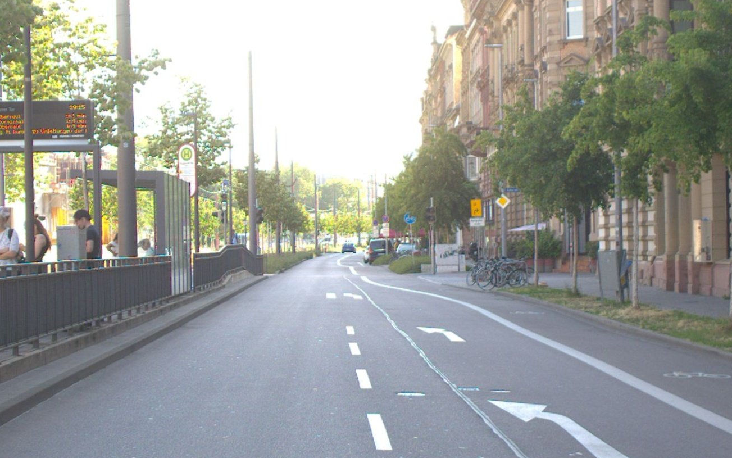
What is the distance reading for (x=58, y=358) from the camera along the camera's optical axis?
21.2 m

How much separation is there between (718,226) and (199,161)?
13.2 meters

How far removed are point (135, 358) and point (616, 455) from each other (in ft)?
35.8

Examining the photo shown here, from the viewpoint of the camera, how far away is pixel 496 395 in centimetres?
1985

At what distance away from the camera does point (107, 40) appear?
31808 mm

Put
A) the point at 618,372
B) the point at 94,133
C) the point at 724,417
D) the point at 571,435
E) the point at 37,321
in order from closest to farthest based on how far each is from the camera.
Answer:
the point at 571,435
the point at 724,417
the point at 37,321
the point at 618,372
the point at 94,133

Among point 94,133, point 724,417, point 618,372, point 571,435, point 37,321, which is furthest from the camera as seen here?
point 94,133

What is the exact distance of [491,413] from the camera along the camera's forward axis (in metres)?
17.7

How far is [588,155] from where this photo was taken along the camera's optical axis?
41410mm

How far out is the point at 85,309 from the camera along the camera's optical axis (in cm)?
2431

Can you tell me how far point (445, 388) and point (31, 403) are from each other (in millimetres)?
5569

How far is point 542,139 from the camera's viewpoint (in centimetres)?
5102

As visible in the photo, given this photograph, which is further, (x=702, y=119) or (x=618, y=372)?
(x=702, y=119)

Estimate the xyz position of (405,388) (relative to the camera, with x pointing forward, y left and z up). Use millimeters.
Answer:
(20308, -419, -1674)

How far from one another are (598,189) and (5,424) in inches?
1418

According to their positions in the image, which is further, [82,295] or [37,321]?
[82,295]

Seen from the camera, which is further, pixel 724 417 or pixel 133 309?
pixel 133 309

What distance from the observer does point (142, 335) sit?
92.7 feet

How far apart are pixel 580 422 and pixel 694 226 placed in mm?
35957

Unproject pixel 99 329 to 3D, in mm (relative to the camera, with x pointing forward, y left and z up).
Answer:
(25957, 3603, -1344)

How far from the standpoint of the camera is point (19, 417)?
15.7 metres

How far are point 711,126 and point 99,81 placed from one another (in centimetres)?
1029

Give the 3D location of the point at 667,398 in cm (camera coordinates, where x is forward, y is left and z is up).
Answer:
(1986, -309, -173)
